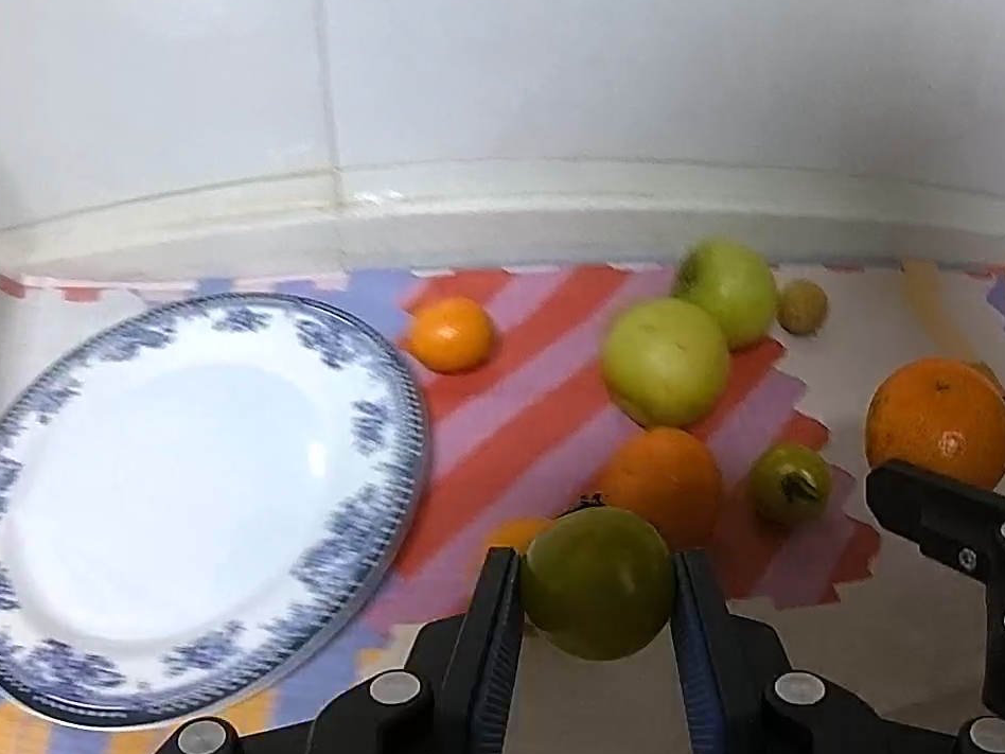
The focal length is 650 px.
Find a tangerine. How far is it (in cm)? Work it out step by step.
Location: (451, 334)
Edge pixels: (422, 305), (482, 365)
Apparent size = √((482 - 422)² + (365 - 305)²) = 85 px
True size ≈ 3.6 cm
Depth = focal length × true size / apparent size = 650 × 3.6 / 85 = 27.5 cm
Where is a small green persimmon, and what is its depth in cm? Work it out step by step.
Location: (789, 483)
Edge pixels: (774, 526), (804, 446)
Apparent size = √((804 - 774)² + (526 - 446)²) = 85 px
True size ≈ 3.0 cm
Depth = focal length × true size / apparent size = 650 × 3.0 / 85 = 22.9 cm
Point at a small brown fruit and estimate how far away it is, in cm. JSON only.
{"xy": [804, 308], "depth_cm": 30.3}
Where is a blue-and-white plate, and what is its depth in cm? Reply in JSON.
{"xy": [178, 497], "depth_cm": 21.2}
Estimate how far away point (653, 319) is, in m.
0.24
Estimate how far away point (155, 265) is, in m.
0.29
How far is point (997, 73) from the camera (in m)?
0.28
